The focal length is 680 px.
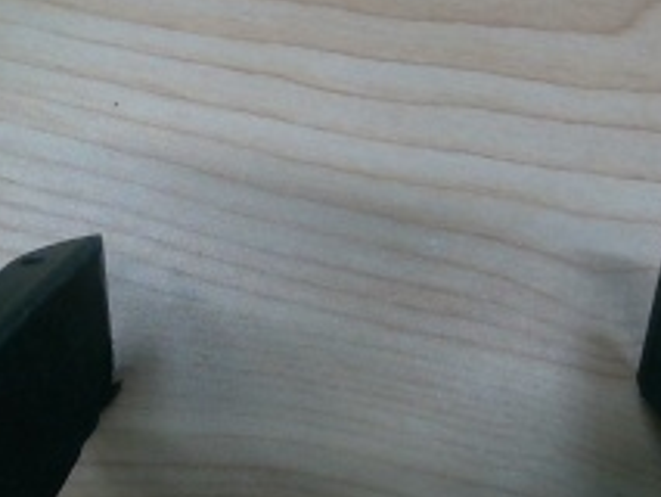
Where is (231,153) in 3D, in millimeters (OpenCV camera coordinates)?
(-18, -17, 119)

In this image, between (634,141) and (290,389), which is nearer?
(290,389)

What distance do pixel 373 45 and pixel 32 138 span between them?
0.066 meters

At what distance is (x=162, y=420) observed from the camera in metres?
0.097

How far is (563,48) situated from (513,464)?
8.1 centimetres

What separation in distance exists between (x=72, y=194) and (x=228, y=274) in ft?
0.104

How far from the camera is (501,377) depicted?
10.2 centimetres

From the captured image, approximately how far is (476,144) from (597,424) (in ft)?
0.167

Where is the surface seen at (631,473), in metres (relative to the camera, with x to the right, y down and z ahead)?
(0.042, 0.031, 0.095)

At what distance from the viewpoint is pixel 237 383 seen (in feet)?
0.328

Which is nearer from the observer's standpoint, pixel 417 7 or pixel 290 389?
pixel 290 389

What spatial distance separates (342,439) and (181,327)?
3.0cm

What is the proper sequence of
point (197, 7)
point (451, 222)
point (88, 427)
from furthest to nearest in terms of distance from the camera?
point (197, 7) > point (451, 222) > point (88, 427)

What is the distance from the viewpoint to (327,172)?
0.386 ft

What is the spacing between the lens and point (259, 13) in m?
0.136

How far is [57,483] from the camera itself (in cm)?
7.4

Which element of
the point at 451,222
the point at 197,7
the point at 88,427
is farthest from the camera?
the point at 197,7

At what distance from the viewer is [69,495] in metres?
0.092

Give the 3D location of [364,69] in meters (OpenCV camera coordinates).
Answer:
(0.006, -0.034, 0.129)

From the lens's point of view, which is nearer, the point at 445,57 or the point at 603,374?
the point at 603,374

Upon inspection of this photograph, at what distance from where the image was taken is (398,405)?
0.325 ft

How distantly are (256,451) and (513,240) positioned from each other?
5.3 centimetres

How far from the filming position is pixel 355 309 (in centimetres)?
10.6
